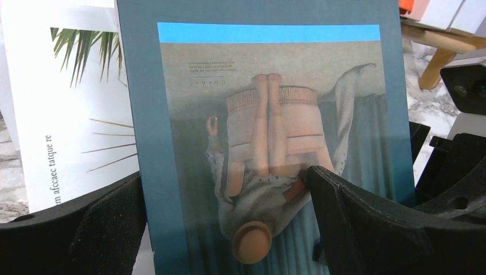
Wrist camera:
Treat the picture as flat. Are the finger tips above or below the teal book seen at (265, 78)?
Below.
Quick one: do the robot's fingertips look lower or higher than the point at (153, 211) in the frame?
Higher.
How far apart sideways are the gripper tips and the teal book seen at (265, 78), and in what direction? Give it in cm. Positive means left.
-1.9
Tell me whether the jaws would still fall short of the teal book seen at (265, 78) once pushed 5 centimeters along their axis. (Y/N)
N.
